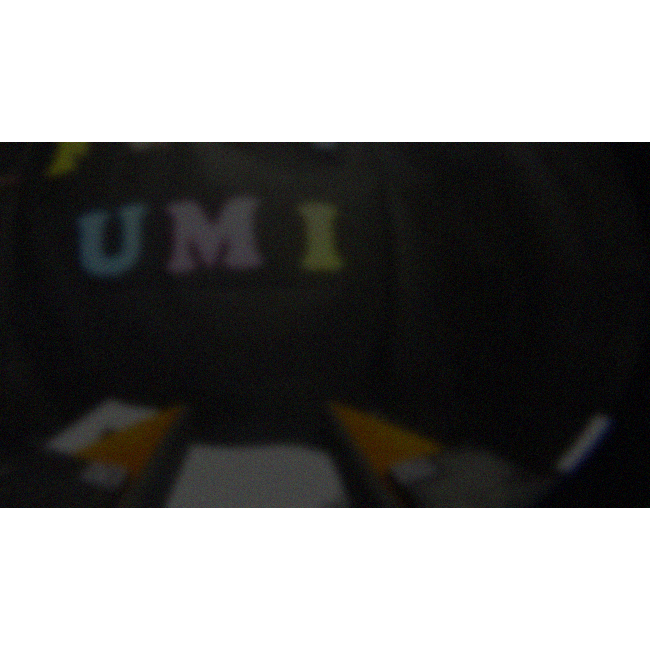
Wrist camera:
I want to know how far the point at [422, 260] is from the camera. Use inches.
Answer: 40.5 inches
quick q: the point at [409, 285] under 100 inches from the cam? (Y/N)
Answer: Y
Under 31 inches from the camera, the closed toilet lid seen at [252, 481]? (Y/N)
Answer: Y
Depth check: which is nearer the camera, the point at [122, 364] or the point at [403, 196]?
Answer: the point at [122, 364]
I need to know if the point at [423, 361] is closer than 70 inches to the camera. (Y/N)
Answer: Y
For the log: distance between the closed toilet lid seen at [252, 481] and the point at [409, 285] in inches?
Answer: 37.3 inches
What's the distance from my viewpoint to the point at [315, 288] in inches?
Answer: 38.4 inches
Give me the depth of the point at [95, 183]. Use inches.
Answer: 25.3 inches
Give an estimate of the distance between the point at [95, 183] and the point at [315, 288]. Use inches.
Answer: 40.7 inches
